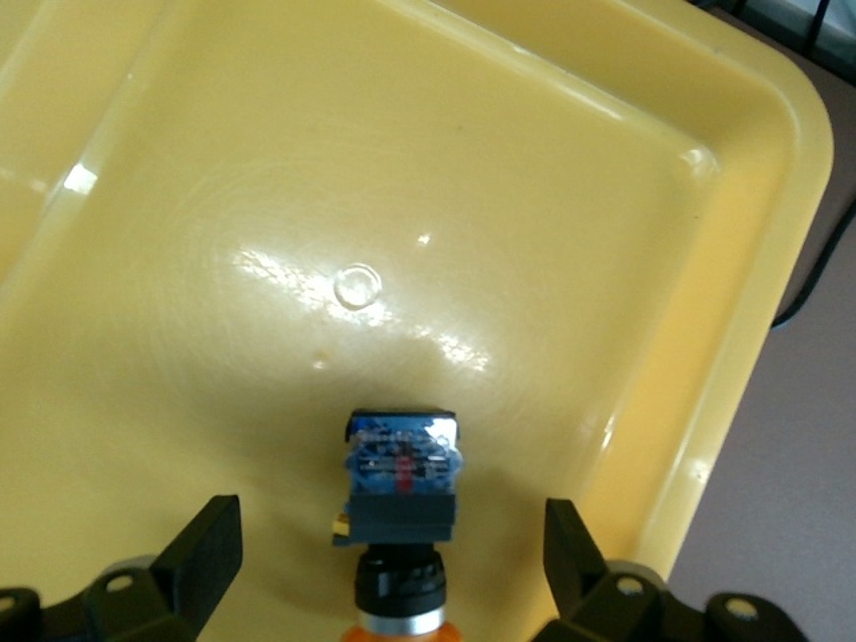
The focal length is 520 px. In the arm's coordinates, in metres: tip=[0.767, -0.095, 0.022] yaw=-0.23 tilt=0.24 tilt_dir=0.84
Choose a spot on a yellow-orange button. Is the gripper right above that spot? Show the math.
Yellow-orange button: at (401, 487)
Where the gripper would land: (397, 511)
Error right in the picture ≈ 0.002 m
Error up in the picture ≈ 0.009 m
Picture right, in the arm's axes = (cos(yaw), sin(yaw)) = (cos(-0.23), sin(-0.23)) = (0.974, -0.228)
Picture up, in the arm's axes = (-sin(yaw), cos(yaw)) = (0.228, 0.974)
Move = error right × picture right + error up × picture up = 0.002 × (0.974, -0.228) + 0.009 × (0.228, 0.974) = (0.004, 0.008) m
Target = tip + move = (0.767, -0.095) + (0.004, 0.008) = (0.771, -0.087) m
Length of the move = √(0.004² + 0.008²) = 0.009 m
Lined up (within 0.02 m)? 0.009 < 0.02, so yes
